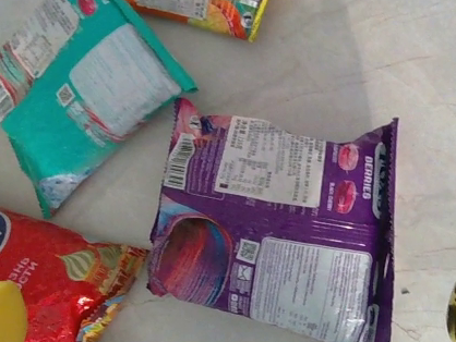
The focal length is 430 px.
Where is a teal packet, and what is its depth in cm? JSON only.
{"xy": [84, 74], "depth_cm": 28.5}
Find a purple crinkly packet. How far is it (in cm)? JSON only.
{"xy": [273, 232], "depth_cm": 23.5}
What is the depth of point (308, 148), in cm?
24.1
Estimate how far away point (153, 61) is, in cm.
27.8
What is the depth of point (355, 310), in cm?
23.0
